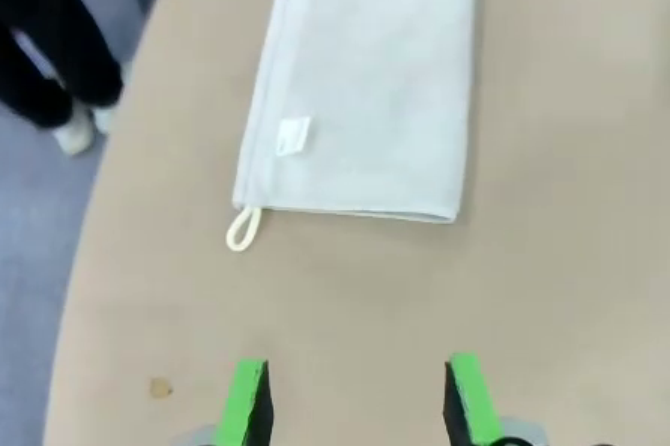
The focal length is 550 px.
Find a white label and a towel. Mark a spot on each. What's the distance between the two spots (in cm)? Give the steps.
White label: pixel (292, 135), depth ≈ 42.4 cm
Towel: pixel (355, 131), depth ≈ 42.2 cm
Gap in the image plane ≈ 5.0 cm
Depth gap = 42.4 − 42.2 = 0.2 cm
Distance = √(gap in the image plane² + depth gap²) = √(5.0² + 0.2²) = 5.0 cm
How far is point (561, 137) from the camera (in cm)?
41.0
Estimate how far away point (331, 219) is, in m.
0.41
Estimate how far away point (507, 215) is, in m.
0.40
